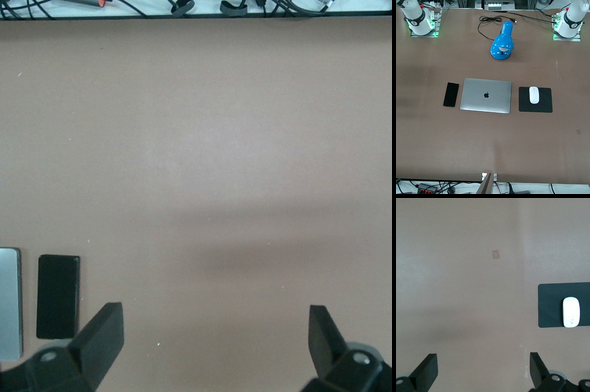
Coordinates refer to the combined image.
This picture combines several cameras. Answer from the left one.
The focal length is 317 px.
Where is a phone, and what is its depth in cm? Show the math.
Location: (58, 295)
Opposite edges: (37, 297), (78, 298)
Span in pixels = sqrt((78 - 37)**2 + (298 - 297)**2) = 41 px
Actual span ~ 7.6 cm
Distance = focal length * actual span / span in pixels = 317 * 7.6 / 41 = 58.8 cm
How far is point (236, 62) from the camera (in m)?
0.558
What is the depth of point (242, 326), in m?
0.593
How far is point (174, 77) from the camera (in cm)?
55.8
